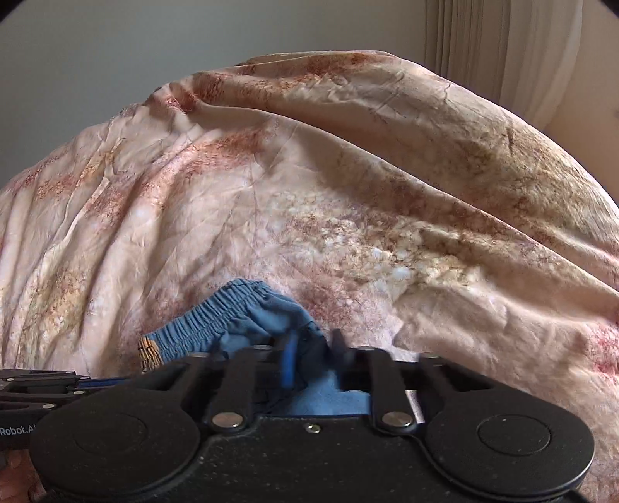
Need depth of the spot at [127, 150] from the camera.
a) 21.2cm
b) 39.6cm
b)
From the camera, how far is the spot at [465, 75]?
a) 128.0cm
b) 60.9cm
a)
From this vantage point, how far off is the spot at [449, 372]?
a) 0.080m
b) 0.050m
a)
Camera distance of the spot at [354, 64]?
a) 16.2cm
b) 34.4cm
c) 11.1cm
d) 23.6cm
b)
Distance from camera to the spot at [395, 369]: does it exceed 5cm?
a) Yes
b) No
a)
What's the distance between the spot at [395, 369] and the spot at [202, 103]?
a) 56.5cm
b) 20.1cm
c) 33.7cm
a)
